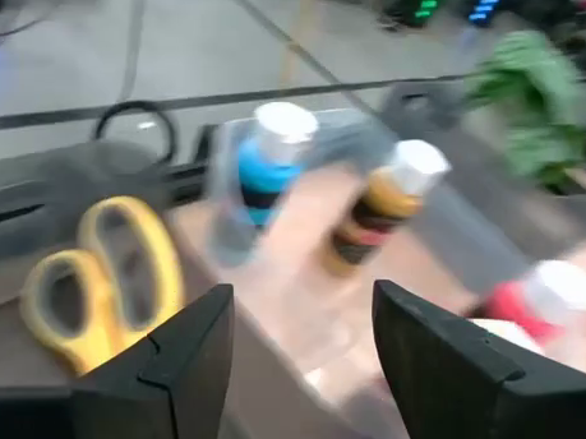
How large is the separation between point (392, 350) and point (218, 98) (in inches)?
83.59

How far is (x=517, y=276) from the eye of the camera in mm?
332

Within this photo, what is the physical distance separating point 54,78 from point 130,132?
44.6 centimetres

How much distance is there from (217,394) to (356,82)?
110.69 inches

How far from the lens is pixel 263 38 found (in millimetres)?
2791

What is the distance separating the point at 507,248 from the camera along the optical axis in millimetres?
326

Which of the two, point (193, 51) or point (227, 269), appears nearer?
point (227, 269)

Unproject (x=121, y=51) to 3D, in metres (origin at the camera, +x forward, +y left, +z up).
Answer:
(2.010, 0.858, 0.841)

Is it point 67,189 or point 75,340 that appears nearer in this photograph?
point 75,340

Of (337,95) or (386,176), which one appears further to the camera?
(337,95)

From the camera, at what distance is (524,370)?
6.3cm

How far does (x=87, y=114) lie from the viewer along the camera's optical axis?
1618 millimetres

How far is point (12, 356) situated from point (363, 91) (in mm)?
2772

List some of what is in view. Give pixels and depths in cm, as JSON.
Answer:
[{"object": "yellow-handled scissors", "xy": [100, 290], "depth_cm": 17.8}]

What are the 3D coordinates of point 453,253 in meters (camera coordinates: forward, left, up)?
(0.356, -0.134, -0.028)

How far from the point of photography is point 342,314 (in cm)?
27.8

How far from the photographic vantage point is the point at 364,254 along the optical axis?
0.28m

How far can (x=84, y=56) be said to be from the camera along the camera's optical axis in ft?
6.12
